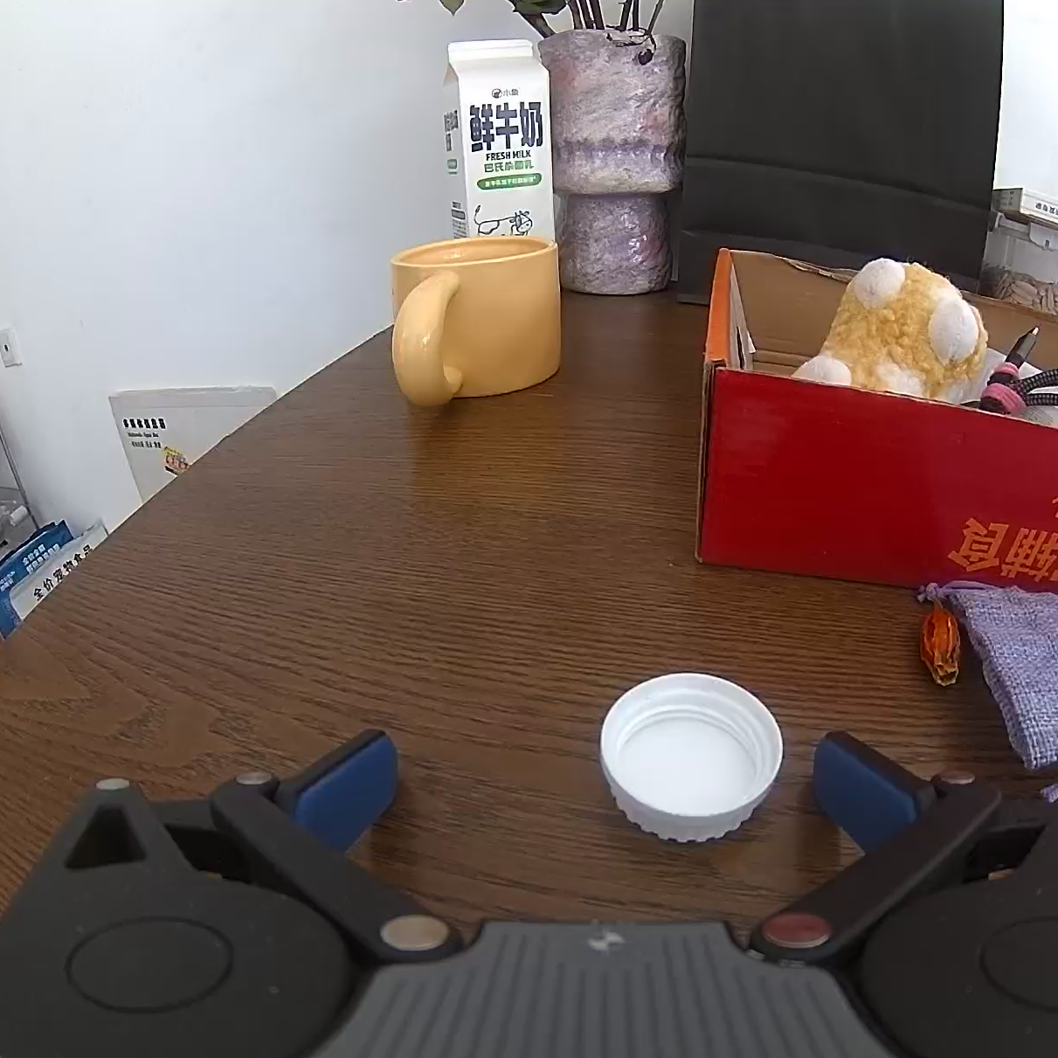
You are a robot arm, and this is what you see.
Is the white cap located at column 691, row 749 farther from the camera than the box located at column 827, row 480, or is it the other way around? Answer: The box
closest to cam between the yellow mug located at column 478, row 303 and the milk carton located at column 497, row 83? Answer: The yellow mug
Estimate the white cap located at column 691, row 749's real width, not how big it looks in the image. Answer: Roughly 0.041 metres
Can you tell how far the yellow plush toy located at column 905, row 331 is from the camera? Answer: Roughly 0.201 metres
